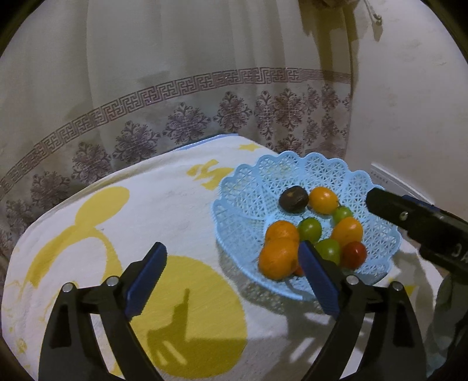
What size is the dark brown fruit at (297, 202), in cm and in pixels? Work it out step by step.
Actual span ≈ 3.6 cm
Endpoints: (285, 190), (304, 209)
Span in the image = √((304 − 285)² + (209 − 190)²) = 27 px
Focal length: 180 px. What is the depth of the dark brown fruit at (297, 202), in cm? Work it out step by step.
Depth = focal length × actual span ÷ span in the image = 180 × 3.6 ÷ 27 = 24.0 cm
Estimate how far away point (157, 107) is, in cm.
42.3
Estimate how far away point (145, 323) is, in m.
0.14
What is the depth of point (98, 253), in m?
0.22
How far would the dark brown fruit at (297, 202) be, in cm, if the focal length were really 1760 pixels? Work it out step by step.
Depth = focal length × actual span ÷ span in the image = 1760 × 3.6 ÷ 27 = 234.7 cm
